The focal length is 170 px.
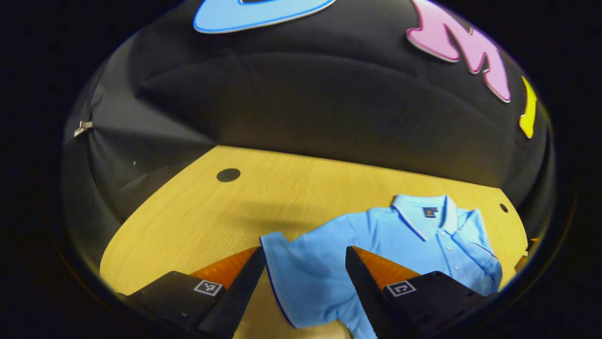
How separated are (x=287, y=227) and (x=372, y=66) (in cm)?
31.3

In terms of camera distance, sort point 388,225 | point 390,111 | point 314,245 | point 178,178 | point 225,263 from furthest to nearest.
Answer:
point 178,178
point 390,111
point 388,225
point 314,245
point 225,263

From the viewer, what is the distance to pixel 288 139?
372 mm

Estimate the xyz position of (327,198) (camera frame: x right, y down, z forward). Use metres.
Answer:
(0.045, 0.056, 0.282)

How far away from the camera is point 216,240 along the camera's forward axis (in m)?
0.192

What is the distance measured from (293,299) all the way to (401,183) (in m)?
0.329

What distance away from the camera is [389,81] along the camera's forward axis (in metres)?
0.213

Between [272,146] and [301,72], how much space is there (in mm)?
213

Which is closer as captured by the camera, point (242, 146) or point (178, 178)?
point (178, 178)

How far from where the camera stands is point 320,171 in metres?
0.353

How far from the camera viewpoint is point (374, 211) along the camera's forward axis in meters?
0.253

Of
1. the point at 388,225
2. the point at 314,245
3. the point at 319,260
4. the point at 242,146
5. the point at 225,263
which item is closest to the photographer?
the point at 225,263

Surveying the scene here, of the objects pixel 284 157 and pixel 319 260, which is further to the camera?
pixel 284 157

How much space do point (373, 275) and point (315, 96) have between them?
297mm

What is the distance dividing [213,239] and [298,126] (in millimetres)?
281

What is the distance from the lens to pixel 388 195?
0.953 ft

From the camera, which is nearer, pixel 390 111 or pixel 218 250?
pixel 218 250

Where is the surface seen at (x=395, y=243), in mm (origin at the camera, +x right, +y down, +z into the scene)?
(137, 122, 194)

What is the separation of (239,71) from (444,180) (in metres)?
0.569

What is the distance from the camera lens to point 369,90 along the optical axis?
0.786 ft

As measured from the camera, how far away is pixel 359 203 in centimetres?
27.2

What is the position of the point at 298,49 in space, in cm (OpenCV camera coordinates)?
(-0.8, -21.9, 20.1)

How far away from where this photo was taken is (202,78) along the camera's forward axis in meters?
0.252
